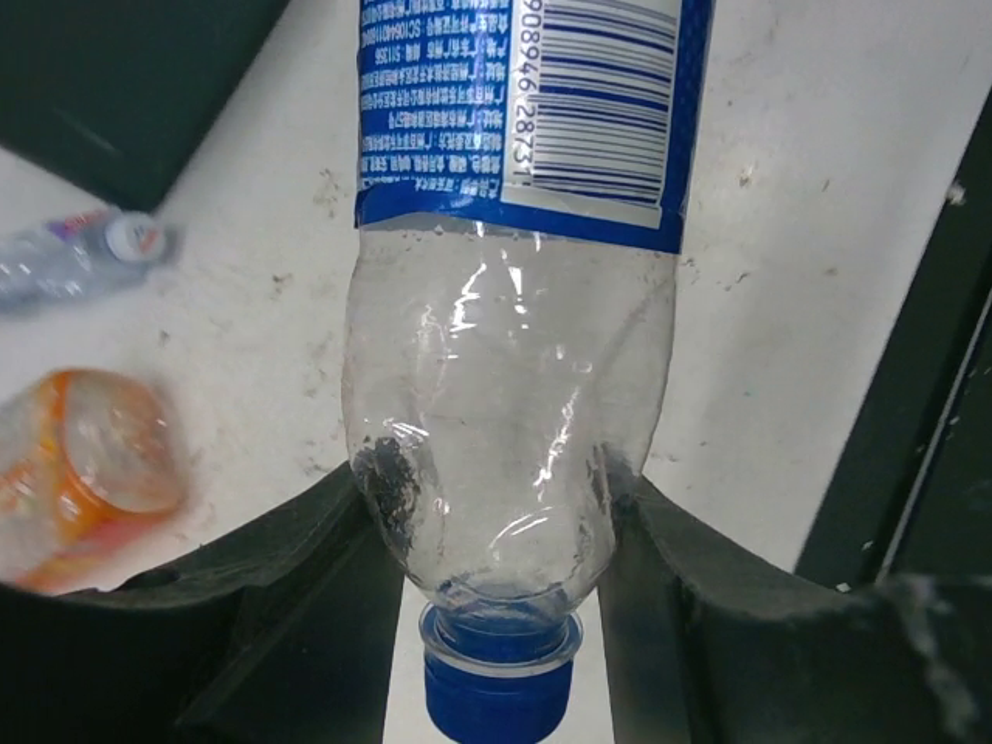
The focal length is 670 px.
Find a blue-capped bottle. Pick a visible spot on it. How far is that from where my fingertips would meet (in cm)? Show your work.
Where the fingertips would meet: at (497, 456), depth ≈ 14.9 cm
Blue-capped bottle: at (530, 96), depth ≈ 8.8 cm
Ahead = object depth - fingertip depth = 8.8 - 14.9 = -6.1 cm
Right of the fingertips ≈ 0.7 cm
Down from the fingertips ≈ -5.4 cm
Total distance = √(ahead² + right² + down²) = √((-6.1)² + 0.7² + (-5.4)²) = 8.2 cm
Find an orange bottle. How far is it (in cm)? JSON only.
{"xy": [56, 481], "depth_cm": 36.9}
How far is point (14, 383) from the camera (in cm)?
48.6
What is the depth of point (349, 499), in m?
0.107
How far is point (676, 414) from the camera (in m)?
0.353
